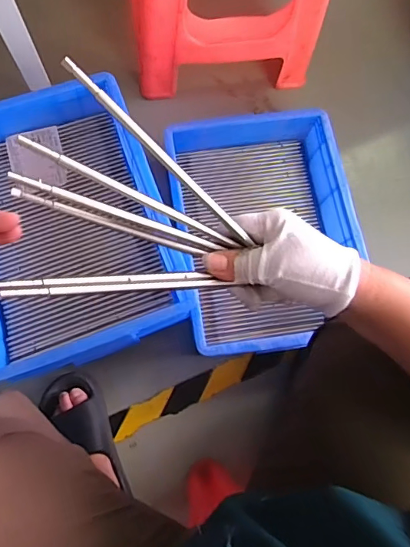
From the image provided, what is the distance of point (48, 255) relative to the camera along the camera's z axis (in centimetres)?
71.4

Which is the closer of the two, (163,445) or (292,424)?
(292,424)

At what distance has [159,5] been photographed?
2.257ft

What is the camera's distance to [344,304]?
0.346 m

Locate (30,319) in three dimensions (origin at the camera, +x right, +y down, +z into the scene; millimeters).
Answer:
(-270, 69, 693)

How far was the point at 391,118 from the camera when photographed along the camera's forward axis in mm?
997

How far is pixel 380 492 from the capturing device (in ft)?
1.452

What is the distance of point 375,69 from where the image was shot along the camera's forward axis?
1038 millimetres

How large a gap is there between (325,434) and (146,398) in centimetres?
39.3

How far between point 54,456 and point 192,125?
581 millimetres

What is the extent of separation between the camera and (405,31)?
3.209 ft

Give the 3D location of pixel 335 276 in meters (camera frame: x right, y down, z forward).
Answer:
(0.093, 0.001, 0.335)

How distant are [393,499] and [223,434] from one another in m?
0.380

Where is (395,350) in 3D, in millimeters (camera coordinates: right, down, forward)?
(153, 61, 387)

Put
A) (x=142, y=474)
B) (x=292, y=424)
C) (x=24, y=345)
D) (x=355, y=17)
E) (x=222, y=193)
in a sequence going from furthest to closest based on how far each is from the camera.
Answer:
(x=355, y=17) > (x=222, y=193) > (x=142, y=474) > (x=24, y=345) > (x=292, y=424)

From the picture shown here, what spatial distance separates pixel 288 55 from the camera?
834mm

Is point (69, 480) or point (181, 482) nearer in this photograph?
point (69, 480)

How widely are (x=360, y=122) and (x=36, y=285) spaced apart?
97.6cm

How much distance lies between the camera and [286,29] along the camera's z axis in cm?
77.0

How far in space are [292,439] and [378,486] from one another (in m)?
0.087

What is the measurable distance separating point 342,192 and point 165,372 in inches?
17.12

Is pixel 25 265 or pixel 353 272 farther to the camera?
pixel 25 265

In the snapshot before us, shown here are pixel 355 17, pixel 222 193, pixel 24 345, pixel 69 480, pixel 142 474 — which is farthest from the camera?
pixel 355 17
